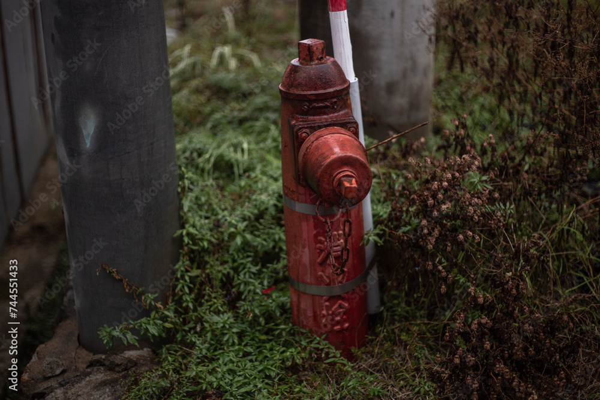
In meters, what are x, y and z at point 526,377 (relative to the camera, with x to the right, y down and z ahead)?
(1.03, 0.81, 2.29)

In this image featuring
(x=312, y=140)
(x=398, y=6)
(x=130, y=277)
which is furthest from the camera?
(x=398, y=6)

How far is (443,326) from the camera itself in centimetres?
271

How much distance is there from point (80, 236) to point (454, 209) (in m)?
1.82

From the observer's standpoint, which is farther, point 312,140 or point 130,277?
point 130,277

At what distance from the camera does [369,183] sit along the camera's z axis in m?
2.11

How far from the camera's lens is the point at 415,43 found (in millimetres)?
3689

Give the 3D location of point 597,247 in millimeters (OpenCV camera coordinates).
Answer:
(1623, 262, 2758)

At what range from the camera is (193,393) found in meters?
2.41

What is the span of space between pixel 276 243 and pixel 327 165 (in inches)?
43.7

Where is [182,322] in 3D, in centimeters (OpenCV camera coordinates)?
(-63, 66, 271)

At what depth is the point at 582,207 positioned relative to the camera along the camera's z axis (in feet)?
9.47

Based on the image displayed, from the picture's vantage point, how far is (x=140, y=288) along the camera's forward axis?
101 inches

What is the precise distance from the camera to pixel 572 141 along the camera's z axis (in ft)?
9.15

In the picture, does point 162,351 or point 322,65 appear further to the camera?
point 162,351

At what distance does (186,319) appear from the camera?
2701 mm

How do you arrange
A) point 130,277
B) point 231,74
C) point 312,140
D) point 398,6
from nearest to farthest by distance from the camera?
point 312,140
point 130,277
point 398,6
point 231,74

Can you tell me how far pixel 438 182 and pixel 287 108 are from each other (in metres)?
0.79

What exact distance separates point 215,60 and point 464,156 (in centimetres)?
388

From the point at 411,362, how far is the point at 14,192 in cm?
320

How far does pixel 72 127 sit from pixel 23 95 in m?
2.39

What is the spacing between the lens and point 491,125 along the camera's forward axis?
3896 mm
